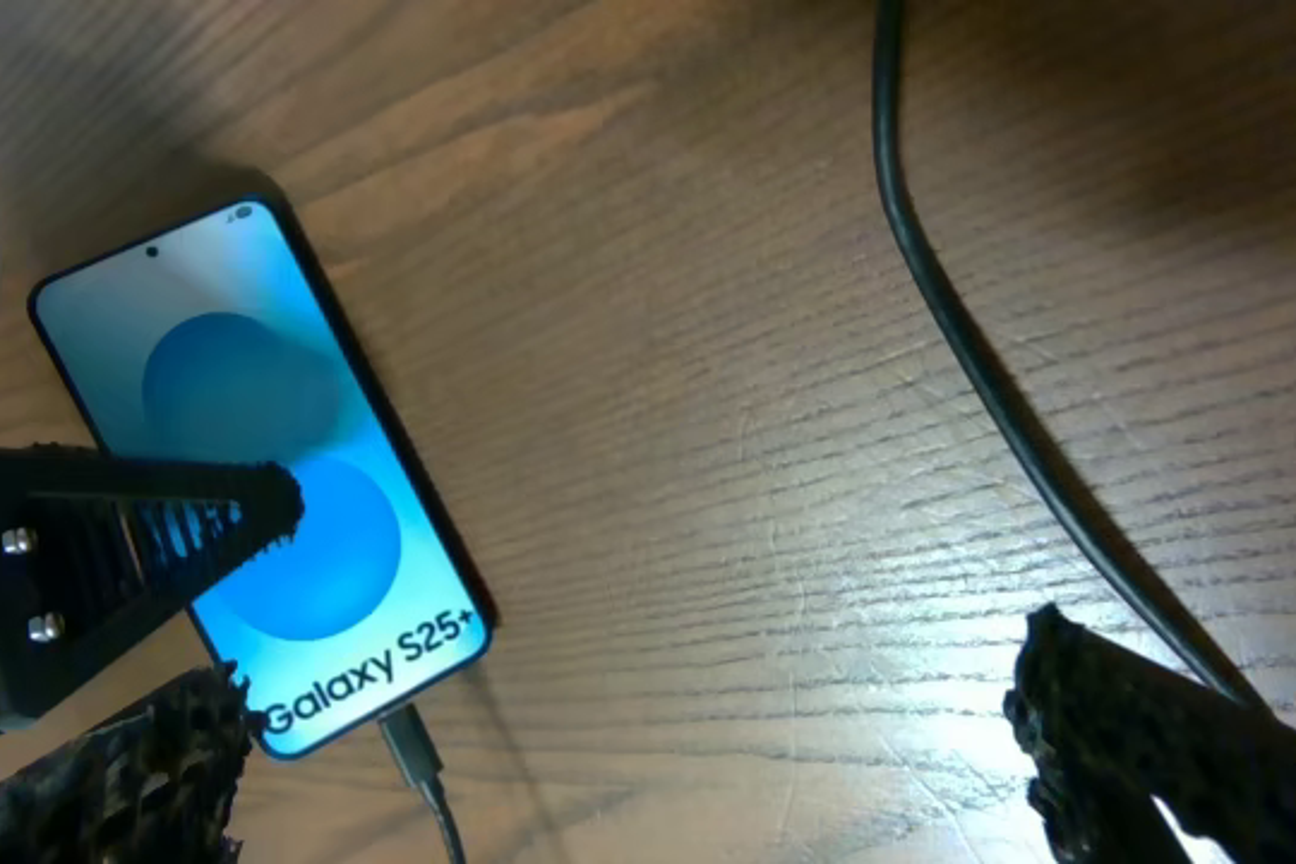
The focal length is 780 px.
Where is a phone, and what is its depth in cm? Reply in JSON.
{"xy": [210, 361], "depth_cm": 23.6}
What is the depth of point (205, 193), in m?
0.252
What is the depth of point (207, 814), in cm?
8.8
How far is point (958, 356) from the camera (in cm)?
16.1
